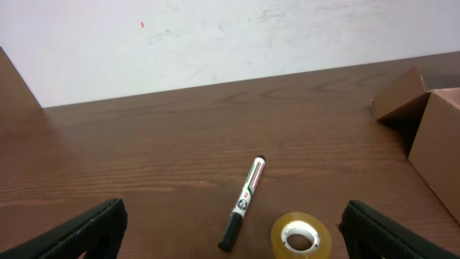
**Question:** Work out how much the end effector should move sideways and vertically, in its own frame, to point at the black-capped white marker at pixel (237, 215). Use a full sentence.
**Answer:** The sideways and vertical offset from the gripper's axis to the black-capped white marker at pixel (237, 215) is 0.7 cm right and 12.6 cm down.

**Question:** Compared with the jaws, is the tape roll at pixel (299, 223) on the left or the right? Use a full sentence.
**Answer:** To grasp the tape roll at pixel (299, 223), the jaws have to slide right.

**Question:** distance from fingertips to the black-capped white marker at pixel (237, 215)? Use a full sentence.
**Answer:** The distance separating the black-capped white marker at pixel (237, 215) from the fingertips is 17.4 cm.

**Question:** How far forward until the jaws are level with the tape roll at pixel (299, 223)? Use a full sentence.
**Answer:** Along where the gripper points, the separation between its tips and the tape roll at pixel (299, 223) is 9.7 cm.

